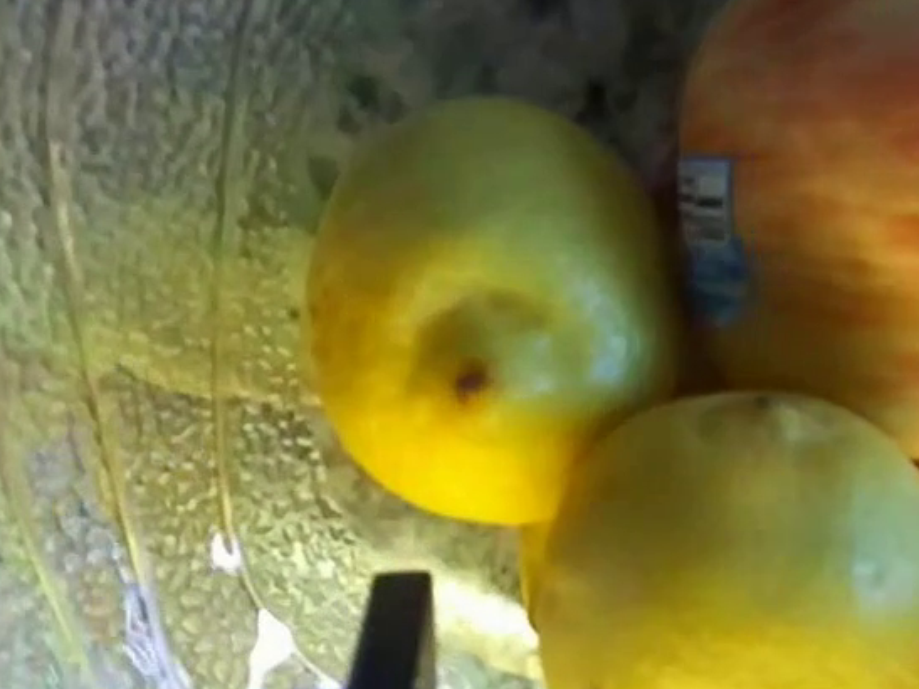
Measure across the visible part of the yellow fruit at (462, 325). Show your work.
Actual size ≈ 6.1 cm
Edges: (344, 447), (622, 161)
Size in pixels = √((622 − 344)² + (447 − 161)²) = 399 px
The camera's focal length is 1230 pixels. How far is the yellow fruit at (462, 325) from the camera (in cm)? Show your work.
Distance from the camera = focal length × actual size / size in pixels = 1230 × 6.1 / 399 = 18.8 cm
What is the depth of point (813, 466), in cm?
15.7
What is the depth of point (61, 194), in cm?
18.0
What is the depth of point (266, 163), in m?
0.224
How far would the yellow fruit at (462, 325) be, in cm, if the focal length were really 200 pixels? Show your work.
Distance from the camera = focal length × actual size / size in pixels = 200 × 6.1 / 399 = 3.1 cm
